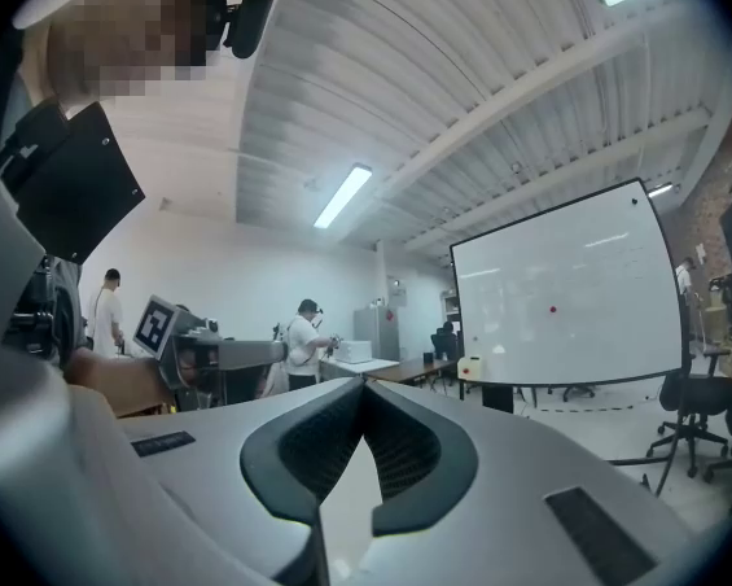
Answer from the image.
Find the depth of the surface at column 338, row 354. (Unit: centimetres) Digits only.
300.1
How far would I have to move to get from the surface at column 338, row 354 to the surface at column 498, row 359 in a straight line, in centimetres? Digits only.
234.0
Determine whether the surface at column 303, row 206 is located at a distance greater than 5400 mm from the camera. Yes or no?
No.
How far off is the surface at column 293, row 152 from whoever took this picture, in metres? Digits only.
1.949
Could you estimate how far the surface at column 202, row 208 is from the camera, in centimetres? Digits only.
252.9
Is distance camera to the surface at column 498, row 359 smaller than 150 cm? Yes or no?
Yes.
